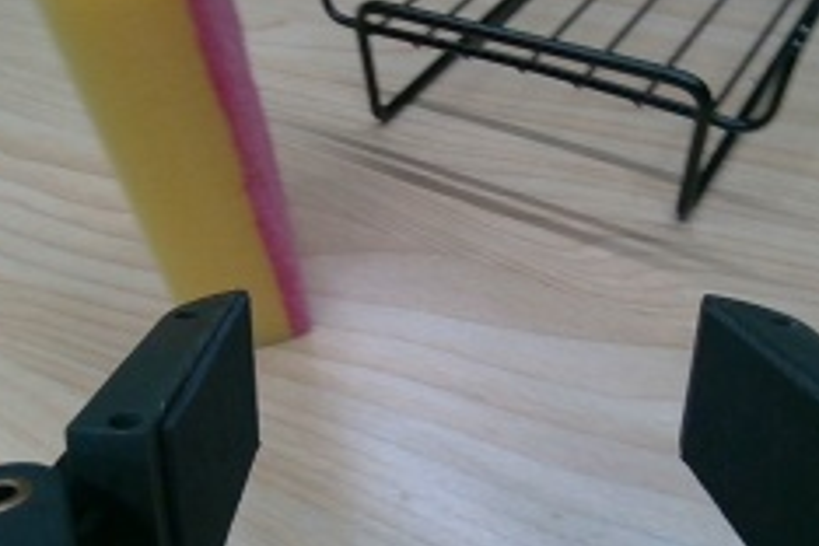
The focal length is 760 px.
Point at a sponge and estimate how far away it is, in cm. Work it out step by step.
Pixel: (159, 113)
Endpoints: (101, 136), (257, 95)
Span in pixels = √((257 - 101)² + (136 - 95)²) = 161 px
Physical span ≈ 3.1 cm
Distance from the camera = focal length · physical span / span in pixels = 760 · 3.1 / 161 = 14.6 cm
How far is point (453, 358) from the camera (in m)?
0.194
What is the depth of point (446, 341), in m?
0.197
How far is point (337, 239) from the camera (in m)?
0.227
